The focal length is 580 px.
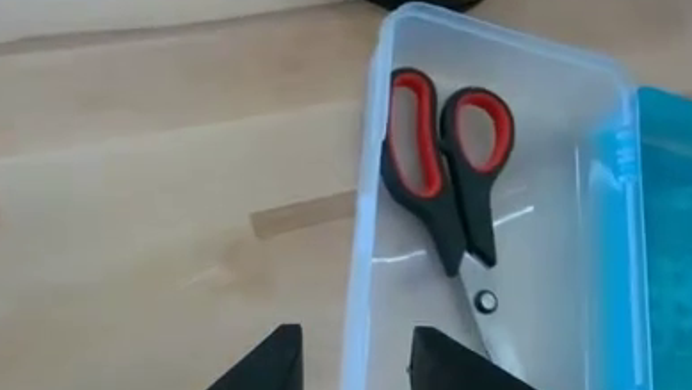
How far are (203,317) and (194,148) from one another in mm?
73

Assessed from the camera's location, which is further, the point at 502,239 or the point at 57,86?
the point at 502,239

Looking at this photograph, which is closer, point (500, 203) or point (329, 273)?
point (329, 273)

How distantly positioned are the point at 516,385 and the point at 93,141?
20.7 centimetres

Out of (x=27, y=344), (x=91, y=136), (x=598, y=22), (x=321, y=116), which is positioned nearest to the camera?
(x=27, y=344)

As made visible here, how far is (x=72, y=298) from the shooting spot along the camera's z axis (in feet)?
0.694

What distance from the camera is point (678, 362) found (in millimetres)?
304

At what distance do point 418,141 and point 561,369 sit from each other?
12.6 cm

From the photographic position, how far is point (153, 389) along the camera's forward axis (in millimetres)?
212

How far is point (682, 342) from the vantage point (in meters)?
0.309

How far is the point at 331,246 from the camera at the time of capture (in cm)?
25.7

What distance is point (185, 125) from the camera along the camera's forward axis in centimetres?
25.0

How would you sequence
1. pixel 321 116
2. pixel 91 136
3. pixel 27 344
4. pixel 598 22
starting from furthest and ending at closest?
pixel 598 22 → pixel 321 116 → pixel 91 136 → pixel 27 344

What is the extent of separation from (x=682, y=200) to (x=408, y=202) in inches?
6.97

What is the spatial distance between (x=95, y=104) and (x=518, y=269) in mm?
206

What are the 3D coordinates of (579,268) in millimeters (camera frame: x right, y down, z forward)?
(116, 37, 294)

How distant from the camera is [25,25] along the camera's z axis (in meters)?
0.238

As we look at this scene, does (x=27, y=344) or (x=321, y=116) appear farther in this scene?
(x=321, y=116)

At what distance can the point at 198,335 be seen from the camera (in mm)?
224

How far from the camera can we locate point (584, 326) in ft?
0.925

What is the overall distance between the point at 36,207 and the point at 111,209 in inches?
1.10

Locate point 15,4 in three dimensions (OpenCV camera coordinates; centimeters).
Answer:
(-13.9, -8.0, 23.9)

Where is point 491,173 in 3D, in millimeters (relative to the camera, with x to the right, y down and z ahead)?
(69, -9, 282)
